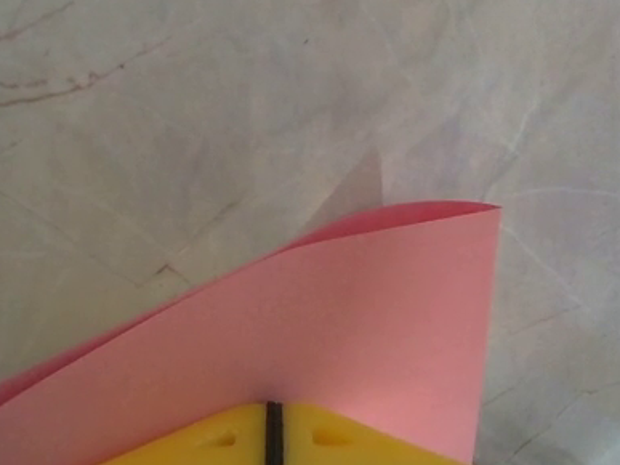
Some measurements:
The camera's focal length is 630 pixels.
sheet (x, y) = column 326, row 316
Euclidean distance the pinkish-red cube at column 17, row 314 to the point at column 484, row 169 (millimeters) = Not found.
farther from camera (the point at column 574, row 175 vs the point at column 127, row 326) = point at column 574, row 175
